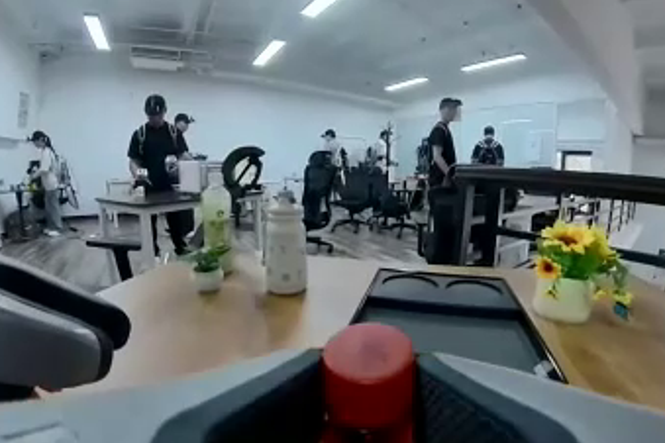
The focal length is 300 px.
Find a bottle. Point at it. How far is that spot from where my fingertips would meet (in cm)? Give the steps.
Where the fingertips would meet: pixel (357, 352), depth ≈ 10.7 cm
Bottle: pixel (287, 234), depth ≈ 51.4 cm
Ahead = object depth - fingertip depth = 51.4 - 10.7 = 40.7 cm
Right of the fingertips ≈ -15.0 cm
Down from the fingertips ≈ -1.4 cm
Total distance = √(ahead² + right² + down²) = √(40.7² + (-15.0)² + (-1.4)²) = 43.4 cm
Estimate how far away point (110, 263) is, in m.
1.918
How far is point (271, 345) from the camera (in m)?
0.370
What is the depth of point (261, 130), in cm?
545.5
